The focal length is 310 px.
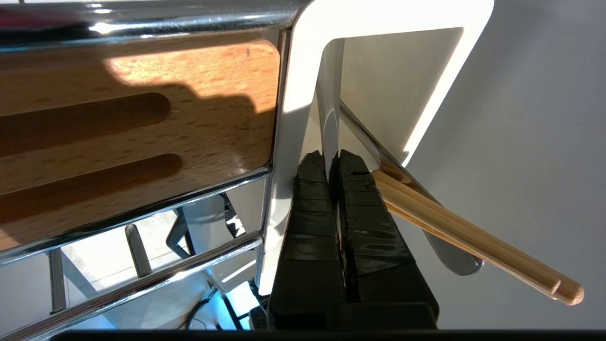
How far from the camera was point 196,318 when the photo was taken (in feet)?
4.638

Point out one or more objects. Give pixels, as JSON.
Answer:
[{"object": "spoon", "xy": [450, 254]}]

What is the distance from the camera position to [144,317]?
1177 mm
